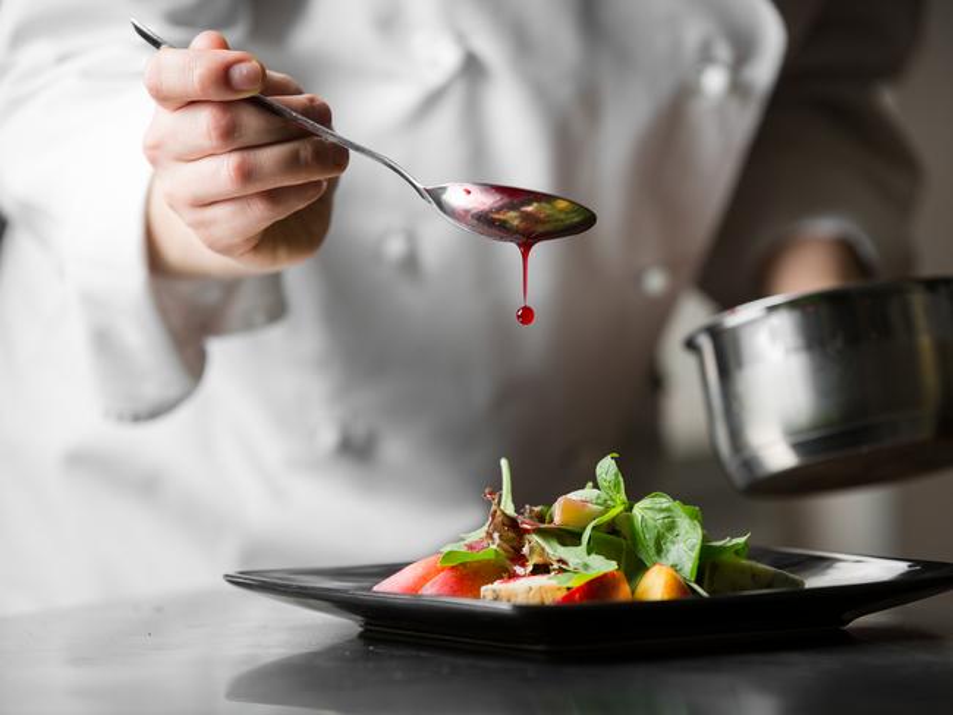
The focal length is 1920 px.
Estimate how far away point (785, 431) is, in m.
0.855
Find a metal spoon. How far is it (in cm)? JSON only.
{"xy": [456, 199], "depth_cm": 72.4}
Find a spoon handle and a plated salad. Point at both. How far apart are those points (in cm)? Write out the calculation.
Spoon handle: at (305, 120), depth ≈ 70.0 cm
Plated salad: at (587, 551), depth ≈ 63.7 cm
Offset in the image plane ≈ 18.0 cm
Depth offset = 70.0 - 63.7 = 6.3 cm
Straight-line distance = √(offset in the image plane² + depth offset²) = √(18.0² + 6.3²) = 19.1 cm
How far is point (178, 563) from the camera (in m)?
1.068
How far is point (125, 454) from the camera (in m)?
1.062
